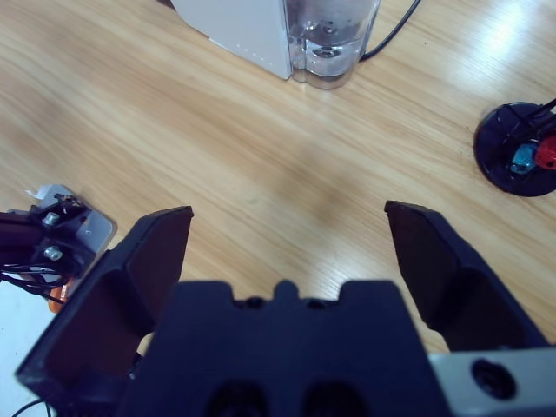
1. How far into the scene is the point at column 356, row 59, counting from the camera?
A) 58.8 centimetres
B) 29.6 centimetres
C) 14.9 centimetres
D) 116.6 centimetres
B
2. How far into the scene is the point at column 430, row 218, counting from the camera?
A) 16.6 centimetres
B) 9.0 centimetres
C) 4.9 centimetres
B
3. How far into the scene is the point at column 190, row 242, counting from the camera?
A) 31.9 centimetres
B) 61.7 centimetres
A
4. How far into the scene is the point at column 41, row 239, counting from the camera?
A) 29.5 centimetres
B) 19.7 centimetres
A
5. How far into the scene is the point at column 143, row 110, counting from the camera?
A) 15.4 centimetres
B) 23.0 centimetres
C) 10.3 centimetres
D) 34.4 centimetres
D
